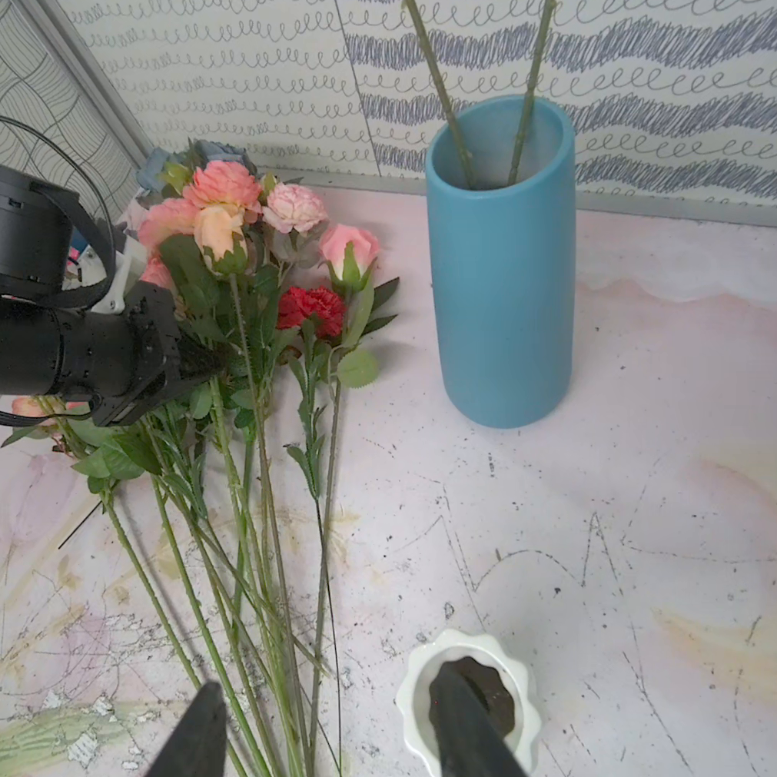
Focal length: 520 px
Were the blue vase swapped with the red carnation, would the blue vase move toward the left side of the frame? yes
If you're looking at the red carnation in the image and want to look at the blue vase next, which way do you shift your gaze, right or left? right
Which fits the blank to make this true, closer to or farther from: 'the red carnation is ___ the camera than the blue vase'? farther from
If the blue vase were picked up and set down right beside the red carnation, would it have moved mostly toward the camera or away from the camera? away from the camera
